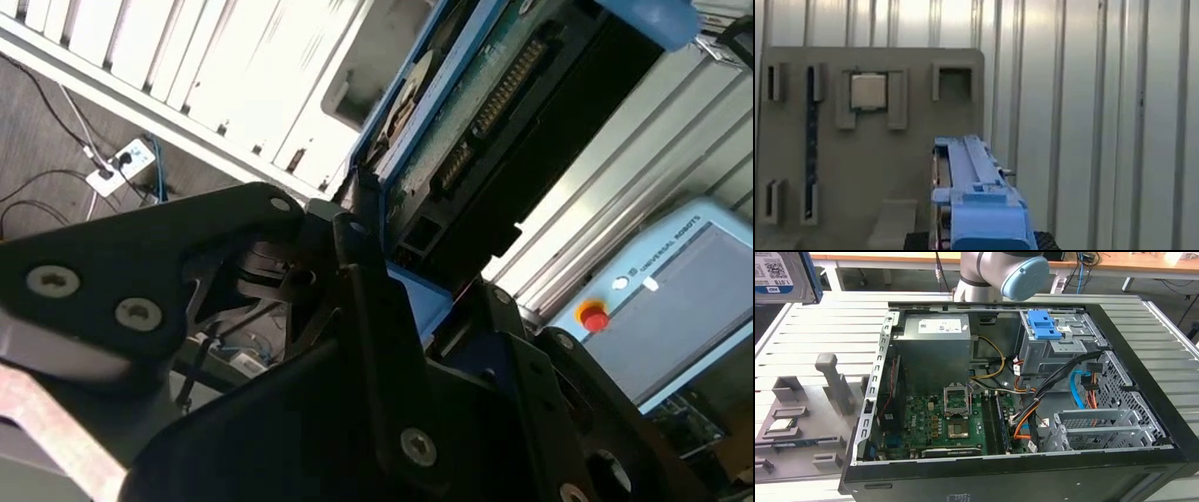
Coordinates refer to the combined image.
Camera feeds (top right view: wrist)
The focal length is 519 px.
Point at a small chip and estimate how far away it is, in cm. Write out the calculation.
Pixel: (868, 90)
Opposite edges: (868, 73), (868, 111)
Span in the image = 111 - 73 = 38 px
Actual span ≈ 3.5 cm
Distance = focal length · actual span / span in the image = 519 · 3.5 / 38 = 47.8 cm
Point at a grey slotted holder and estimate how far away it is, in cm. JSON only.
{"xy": [871, 145], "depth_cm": 48.1}
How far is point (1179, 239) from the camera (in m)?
0.489
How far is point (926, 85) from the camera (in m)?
0.482
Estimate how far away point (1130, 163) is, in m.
0.492
